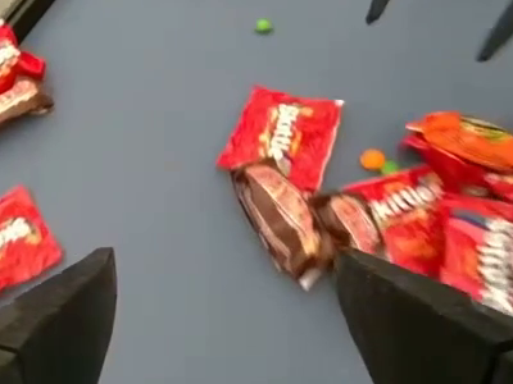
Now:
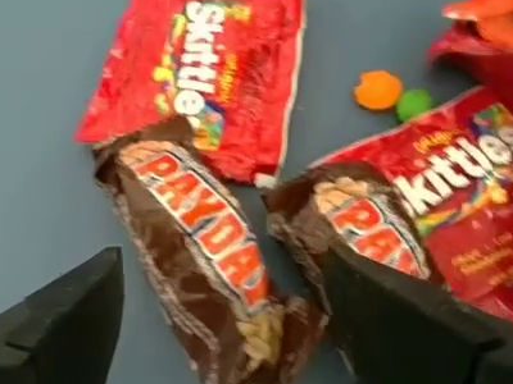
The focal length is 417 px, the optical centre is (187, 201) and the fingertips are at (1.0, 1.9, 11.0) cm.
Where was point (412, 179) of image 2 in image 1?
[381, 202]
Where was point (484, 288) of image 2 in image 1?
[408, 256]
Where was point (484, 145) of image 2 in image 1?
[420, 191]
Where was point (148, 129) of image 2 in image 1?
[255, 163]
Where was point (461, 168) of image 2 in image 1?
[406, 200]
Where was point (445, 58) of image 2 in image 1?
[407, 147]
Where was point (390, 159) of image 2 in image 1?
[372, 192]
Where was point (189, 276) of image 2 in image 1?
[276, 223]
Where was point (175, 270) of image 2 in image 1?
[270, 221]
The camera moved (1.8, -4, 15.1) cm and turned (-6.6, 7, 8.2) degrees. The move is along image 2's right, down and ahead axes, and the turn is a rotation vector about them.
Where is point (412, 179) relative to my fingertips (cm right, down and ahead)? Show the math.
Same point in image 1: (381, 202)
Lens distortion: small
Without the rotation = (381, 202) rotated by (6.6, -7, -8.2) degrees = (319, 132)
Disparity in x = 319 − 412 = -93 px
Pixels from centre = 319 − 187 = 132 px
Depth = (focal length × move right − pixels from centre × move ahead) ÷ disparity = (417 × 1.8 − 132 × 15.1) ÷ (-93) = (750.6 − 1993.2) ÷ (-93) = -1242.6 ÷ (-93) = 13.4 cm
Right of the camera = (x − centre x) × depth ÷ focal length = (412 − 187) × 13.4 ÷ 417 = 7.2 cm
Down from the camera = (y − centre y) × depth ÷ focal length = (179 − 201) × 13.4 ÷ 417 = -0.7 cm
Offset = (right, down, depth) − fingertips = (7.2, -0.7, 13.4) − (1.0, 1.9, 11.0) = (6.2, -2.6, 2.4) cm
Between the fingers? no
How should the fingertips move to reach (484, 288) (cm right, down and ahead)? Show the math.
Same point in image 1: (408, 256)
Lens distortion: small
Without the rotation = (408, 256) rotated by (6.6, -7, -8.2) degrees = (348, 179)
Disparity in x = 348 − 484 = -136 px
Pixels from centre = 348 − 187 = 161 px
Depth = (focal length × move right − pixels from centre × move ahead) ÷ disparity = (417 × 1.8 − 161 × 15.1) ÷ (-136) = (750.6 − 2431.1) ÷ (-136) = -1680.5 ÷ (-136) = 12.4 cm
Right of the camera = (x − centre x) × depth ÷ focal length = (484 − 187) × 12.4 ÷ 417 = 8.8 cm
Down from the camera = (y − centre y) × depth ÷ focal length = (288 − 201) × 12.4 ÷ 417 = 2.6 cm
Offset = (right, down, depth) − fingertips = (8.8, 2.6, 12.4) − (1.0, 1.9, 11.0) = (7.8, 0.7, 1.4) cm
Between the fingers? no
